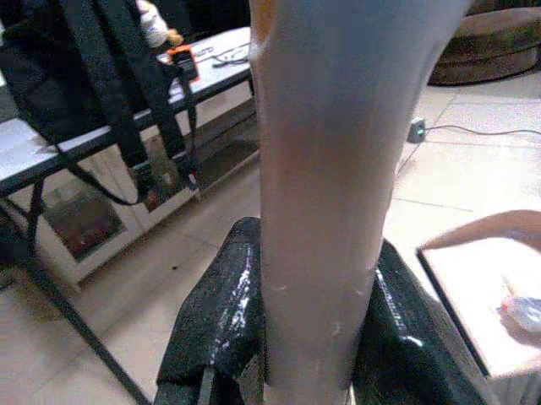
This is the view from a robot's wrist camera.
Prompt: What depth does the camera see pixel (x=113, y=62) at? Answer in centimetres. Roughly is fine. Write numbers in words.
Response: fifty-three centimetres

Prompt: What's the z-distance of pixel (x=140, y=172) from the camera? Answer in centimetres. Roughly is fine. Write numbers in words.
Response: fifty-nine centimetres

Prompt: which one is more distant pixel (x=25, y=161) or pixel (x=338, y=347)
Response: pixel (x=25, y=161)

